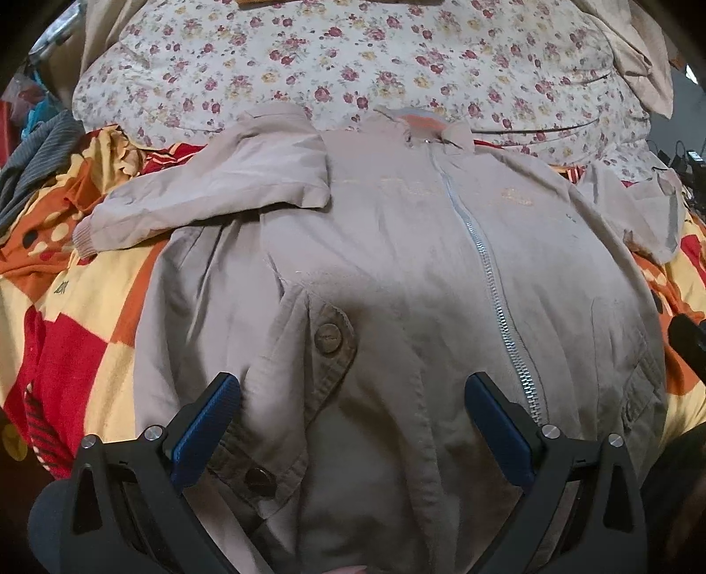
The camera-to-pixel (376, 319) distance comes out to 132mm.
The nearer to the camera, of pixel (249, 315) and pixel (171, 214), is pixel (249, 315).
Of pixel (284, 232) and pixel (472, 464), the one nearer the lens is pixel (472, 464).
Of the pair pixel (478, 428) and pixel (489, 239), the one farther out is pixel (489, 239).
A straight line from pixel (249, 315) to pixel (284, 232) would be 61mm long.
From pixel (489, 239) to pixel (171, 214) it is 242mm.
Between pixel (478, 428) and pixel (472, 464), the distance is 17mm.
